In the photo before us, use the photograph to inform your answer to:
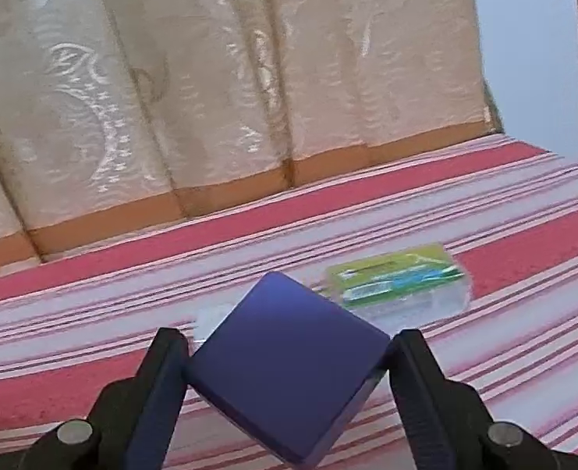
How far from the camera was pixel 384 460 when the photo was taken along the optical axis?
0.187 metres

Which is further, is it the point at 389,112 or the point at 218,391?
the point at 389,112

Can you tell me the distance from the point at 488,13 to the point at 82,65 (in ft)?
1.581

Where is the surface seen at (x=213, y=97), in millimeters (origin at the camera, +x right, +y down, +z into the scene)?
(-69, -126, 424)

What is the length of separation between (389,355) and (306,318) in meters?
0.023

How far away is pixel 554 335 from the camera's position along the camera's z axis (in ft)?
0.750

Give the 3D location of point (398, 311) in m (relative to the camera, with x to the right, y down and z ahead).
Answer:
(0.059, 0.042, 0.253)

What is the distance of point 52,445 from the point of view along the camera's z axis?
7.0cm

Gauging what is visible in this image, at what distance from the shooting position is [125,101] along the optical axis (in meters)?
0.395

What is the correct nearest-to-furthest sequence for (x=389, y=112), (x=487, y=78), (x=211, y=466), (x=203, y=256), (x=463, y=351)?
(x=211, y=466) → (x=463, y=351) → (x=203, y=256) → (x=389, y=112) → (x=487, y=78)

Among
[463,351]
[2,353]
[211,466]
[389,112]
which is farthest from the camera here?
[389,112]

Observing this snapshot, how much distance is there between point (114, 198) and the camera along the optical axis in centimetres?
43.4

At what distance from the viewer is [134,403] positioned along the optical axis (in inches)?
3.35

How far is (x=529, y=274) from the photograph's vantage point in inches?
11.10

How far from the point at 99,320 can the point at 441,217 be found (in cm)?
27.5

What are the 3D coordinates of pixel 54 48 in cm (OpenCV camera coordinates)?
(-20.2, -15.9, 35.6)

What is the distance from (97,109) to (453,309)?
332 mm

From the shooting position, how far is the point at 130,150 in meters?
0.418

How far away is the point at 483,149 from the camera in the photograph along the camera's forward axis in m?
0.489

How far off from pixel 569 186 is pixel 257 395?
0.381 metres

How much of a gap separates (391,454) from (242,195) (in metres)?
0.324

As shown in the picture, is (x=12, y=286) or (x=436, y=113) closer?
(x=12, y=286)

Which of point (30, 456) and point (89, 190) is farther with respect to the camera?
point (89, 190)
